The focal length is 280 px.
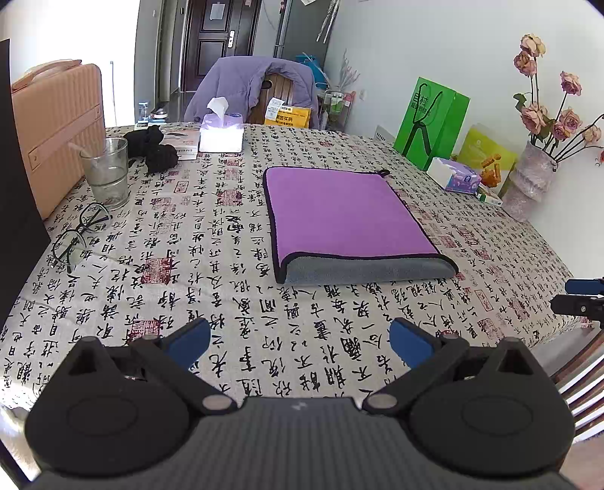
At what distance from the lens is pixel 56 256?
30.6 centimetres

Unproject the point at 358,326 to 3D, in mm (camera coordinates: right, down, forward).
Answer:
(73, 92, 333)

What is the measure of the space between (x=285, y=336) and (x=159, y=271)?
0.602 ft

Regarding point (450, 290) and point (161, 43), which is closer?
point (450, 290)

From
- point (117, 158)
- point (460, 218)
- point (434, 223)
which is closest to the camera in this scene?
point (117, 158)

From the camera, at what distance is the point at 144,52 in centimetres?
209.1

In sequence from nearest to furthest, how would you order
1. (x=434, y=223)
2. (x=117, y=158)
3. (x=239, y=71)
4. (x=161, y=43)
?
(x=117, y=158)
(x=434, y=223)
(x=239, y=71)
(x=161, y=43)

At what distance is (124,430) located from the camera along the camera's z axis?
0.042m

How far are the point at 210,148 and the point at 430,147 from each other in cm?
62.0

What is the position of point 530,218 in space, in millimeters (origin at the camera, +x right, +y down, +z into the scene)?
(789, -111, 722)

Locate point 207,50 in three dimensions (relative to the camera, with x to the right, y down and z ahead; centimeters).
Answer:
(-156.1, -338.6, 368.9)

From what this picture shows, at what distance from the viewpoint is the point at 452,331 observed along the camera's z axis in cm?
34.7

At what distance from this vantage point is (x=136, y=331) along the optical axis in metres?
0.269

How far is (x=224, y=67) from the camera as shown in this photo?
3.304 ft

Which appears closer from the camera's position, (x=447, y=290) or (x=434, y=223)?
(x=447, y=290)

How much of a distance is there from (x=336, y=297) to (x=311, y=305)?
0.039 meters

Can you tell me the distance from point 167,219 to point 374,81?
6.381 ft

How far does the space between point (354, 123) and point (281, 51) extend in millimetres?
1455

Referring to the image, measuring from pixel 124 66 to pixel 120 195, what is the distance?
2670 millimetres

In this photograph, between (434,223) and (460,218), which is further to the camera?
(460,218)

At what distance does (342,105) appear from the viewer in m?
2.058

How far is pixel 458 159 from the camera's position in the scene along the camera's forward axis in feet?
2.956

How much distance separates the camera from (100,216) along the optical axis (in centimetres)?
39.1
